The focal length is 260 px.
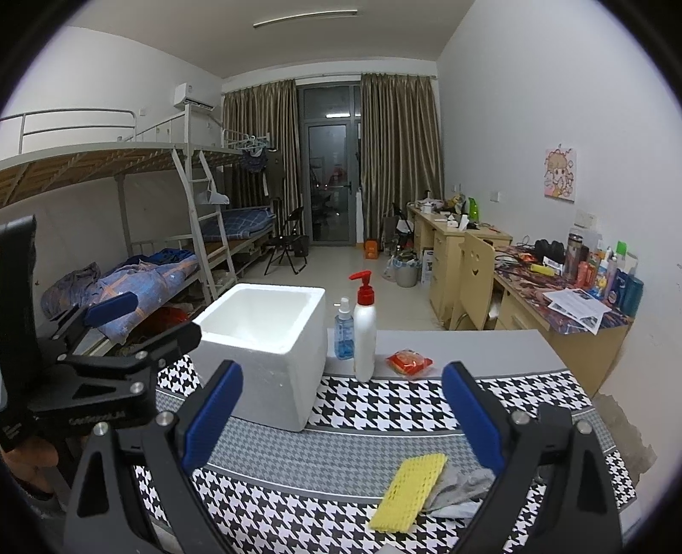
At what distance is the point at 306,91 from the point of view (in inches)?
124.87

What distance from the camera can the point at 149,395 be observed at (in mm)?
85

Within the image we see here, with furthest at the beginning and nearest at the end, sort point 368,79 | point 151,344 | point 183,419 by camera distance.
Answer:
1. point 368,79
2. point 151,344
3. point 183,419

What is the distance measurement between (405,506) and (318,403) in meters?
0.234

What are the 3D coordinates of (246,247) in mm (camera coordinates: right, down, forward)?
(-1239, -558, 3238)

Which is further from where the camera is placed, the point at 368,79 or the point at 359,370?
the point at 368,79

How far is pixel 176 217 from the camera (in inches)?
106.26

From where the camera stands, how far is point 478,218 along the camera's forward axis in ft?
7.593

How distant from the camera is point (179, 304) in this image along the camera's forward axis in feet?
6.679

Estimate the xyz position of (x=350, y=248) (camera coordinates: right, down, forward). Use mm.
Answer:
(145, -662, 4071)

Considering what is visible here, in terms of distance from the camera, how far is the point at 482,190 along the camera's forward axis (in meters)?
2.143

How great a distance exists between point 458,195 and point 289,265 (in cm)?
226.5

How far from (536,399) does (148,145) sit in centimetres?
214.9

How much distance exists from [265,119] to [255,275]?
2.425 metres

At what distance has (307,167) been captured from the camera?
12.091 ft

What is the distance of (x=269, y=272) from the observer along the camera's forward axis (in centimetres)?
315.8

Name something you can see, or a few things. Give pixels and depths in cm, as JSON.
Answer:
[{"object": "grey rag", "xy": [462, 490], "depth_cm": 23.4}, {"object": "houndstooth cloth", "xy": [383, 401], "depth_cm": 41.0}, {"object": "yellow sponge", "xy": [408, 490], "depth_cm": 22.8}]

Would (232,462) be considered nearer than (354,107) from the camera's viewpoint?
Yes
